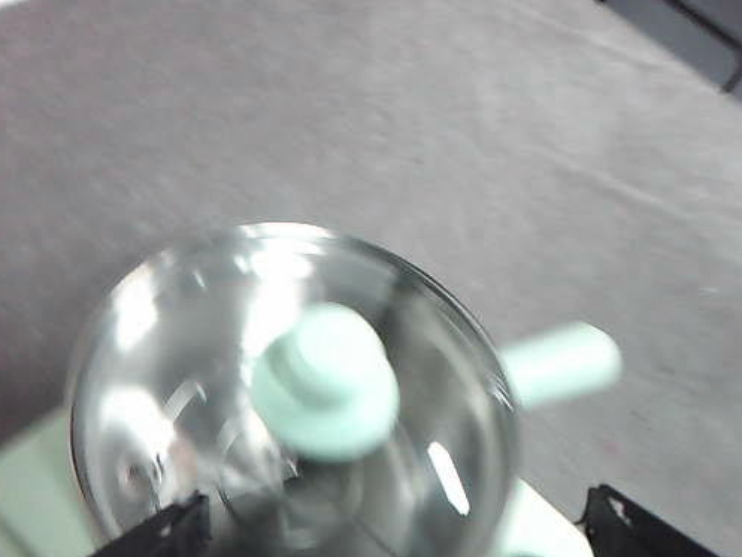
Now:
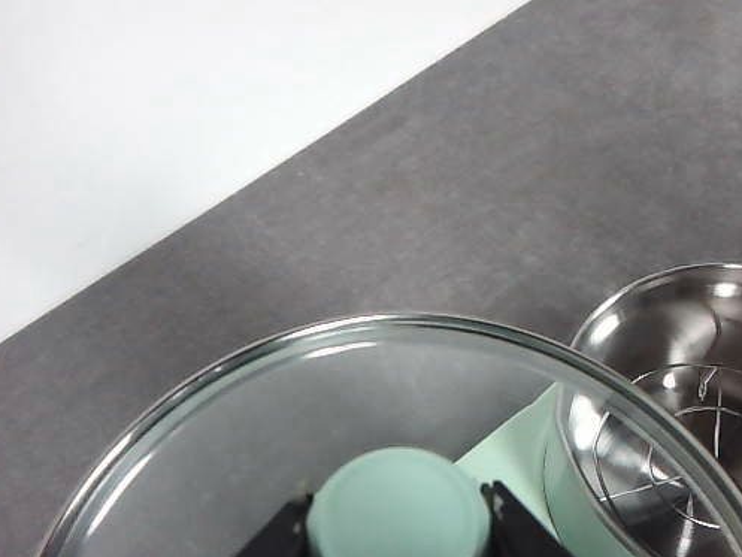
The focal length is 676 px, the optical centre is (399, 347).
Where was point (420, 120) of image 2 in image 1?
[25, 46]
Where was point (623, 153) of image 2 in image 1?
[265, 127]
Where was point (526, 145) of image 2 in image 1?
[156, 99]
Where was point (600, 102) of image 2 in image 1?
[248, 70]
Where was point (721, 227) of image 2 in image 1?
[355, 217]
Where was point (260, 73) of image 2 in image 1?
out of view
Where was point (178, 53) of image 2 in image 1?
out of view
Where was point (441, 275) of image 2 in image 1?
[22, 234]
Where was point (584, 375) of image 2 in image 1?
moved
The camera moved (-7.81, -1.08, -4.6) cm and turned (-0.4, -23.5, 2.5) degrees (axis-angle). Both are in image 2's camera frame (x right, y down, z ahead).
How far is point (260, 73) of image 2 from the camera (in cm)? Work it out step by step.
Same point in image 1: out of view, so can't triangulate
Estimated depth ≈ 50.3 cm
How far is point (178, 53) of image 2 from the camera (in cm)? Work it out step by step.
Same point in image 1: out of view, so can't triangulate
Estimated depth ≈ 44.7 cm
